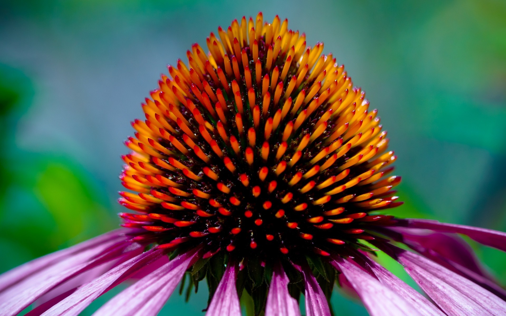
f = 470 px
How far off is the purple-pink ray petal at <102, 284> from whoever took this picture?
About 5.3 centimetres
Depth estimate for the drooping petal at <400, 288>, please.
About 5.1 centimetres
i need the depth for the surface at <220, 110>
About 6.0 centimetres
i need the depth for the spiky flower cone at <257, 151>
About 5.9 centimetres
Distance between the spiky flower cone at <257, 151> and the drooping petal at <400, 288> please
About 2.3 centimetres
Say the depth of the surface at <206, 264>.
About 5.6 centimetres
Quick one: depth of the surface at <254, 31>?
About 6.8 centimetres
